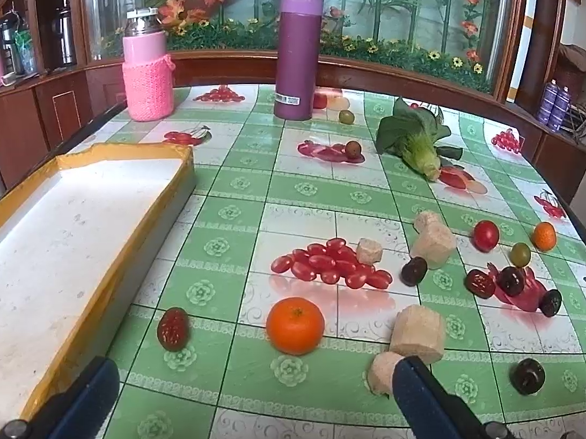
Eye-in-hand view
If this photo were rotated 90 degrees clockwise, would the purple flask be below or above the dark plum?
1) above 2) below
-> 1) above
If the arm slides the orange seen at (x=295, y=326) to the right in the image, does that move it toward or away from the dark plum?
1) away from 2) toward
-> 2) toward
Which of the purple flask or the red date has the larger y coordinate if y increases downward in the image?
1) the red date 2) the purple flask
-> 1) the red date
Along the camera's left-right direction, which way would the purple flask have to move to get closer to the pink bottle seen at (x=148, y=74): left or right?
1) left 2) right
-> 1) left
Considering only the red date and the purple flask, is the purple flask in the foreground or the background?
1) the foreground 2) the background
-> 2) the background
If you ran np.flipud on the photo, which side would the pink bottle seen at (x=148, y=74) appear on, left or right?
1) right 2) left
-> 2) left
